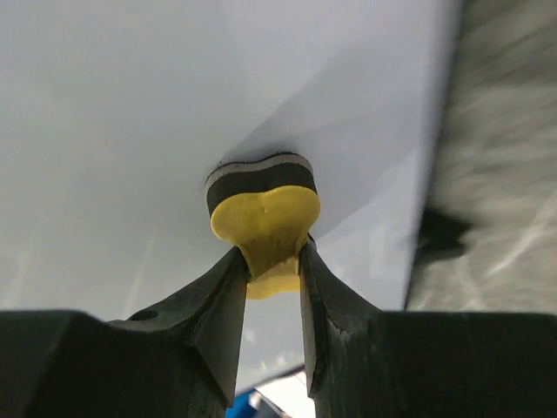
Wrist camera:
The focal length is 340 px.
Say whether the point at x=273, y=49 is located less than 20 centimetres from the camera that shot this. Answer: Yes
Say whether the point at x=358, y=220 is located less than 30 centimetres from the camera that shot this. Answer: Yes
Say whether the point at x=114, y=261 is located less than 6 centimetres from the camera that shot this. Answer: No
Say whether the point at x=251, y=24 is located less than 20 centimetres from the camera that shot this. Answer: Yes
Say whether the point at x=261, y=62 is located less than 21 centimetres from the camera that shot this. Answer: Yes
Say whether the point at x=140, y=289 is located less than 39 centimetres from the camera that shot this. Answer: Yes
